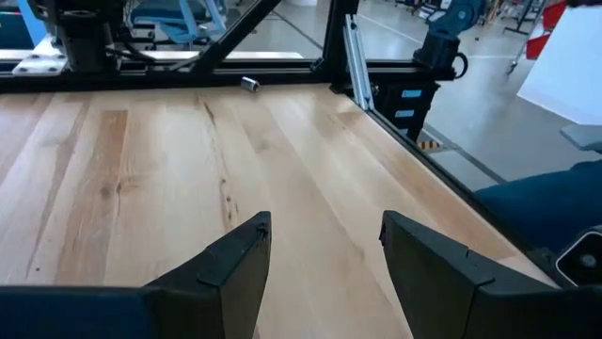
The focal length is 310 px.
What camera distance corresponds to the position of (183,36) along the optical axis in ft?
6.791

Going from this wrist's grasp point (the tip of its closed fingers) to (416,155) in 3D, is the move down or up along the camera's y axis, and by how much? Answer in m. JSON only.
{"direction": "up", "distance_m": 0.039}

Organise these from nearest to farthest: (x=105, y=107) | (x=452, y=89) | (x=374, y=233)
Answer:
(x=374, y=233)
(x=105, y=107)
(x=452, y=89)

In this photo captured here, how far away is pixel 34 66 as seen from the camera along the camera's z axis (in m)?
0.392

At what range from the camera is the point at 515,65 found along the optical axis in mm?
3375

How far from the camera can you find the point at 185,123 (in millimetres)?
367

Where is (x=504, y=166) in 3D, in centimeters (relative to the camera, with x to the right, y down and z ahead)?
(122.5, -3.5, 183.5)

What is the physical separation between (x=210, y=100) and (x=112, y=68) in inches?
5.50

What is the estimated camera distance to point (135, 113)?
14.66 inches

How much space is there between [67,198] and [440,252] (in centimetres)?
28.8

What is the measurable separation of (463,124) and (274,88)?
215.8cm

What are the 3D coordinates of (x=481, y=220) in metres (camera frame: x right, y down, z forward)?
(0.169, 0.046, 0.287)

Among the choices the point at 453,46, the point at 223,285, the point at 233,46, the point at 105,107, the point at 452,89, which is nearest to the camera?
the point at 223,285

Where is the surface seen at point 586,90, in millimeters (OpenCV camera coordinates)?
(2197, -628, 2337)

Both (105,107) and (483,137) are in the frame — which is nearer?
(105,107)

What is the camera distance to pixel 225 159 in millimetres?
318

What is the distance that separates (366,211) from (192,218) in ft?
0.497

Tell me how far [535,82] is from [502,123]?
748 mm

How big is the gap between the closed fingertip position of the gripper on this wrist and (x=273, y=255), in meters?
0.130

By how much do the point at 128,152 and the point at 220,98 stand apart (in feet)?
0.532

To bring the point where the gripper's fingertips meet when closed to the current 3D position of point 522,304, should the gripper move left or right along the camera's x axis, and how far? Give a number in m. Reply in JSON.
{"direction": "right", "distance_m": 0.025}

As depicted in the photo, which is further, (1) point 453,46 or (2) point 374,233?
(1) point 453,46

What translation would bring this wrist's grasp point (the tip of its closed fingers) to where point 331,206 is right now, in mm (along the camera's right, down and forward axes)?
(16, 13, 169)

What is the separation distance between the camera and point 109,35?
0.398 metres

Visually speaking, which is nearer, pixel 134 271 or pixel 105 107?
pixel 134 271

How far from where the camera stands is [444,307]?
69 mm

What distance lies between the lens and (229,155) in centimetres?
32.4
